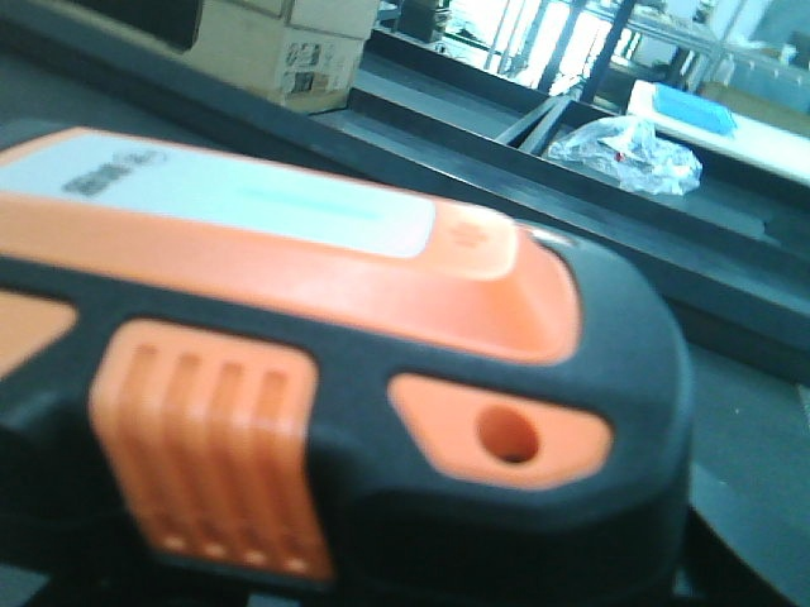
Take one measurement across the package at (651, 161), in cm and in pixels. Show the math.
Real span ≈ 27.3 cm
Opposite edges: (577, 130), (698, 181)
Span in pixels = √((698 − 577)² + (181 − 130)²) = 131 px
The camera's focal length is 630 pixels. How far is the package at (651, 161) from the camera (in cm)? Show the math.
Distance from the camera = focal length × real span ÷ span in pixels = 630 × 27.3 ÷ 131 = 131.3 cm
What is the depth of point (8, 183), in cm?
7.8
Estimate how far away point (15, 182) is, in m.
0.079
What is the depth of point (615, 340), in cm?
7.0
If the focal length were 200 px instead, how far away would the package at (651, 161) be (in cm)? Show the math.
Distance from the camera = focal length × real span ÷ span in pixels = 200 × 27.3 ÷ 131 = 41.7 cm
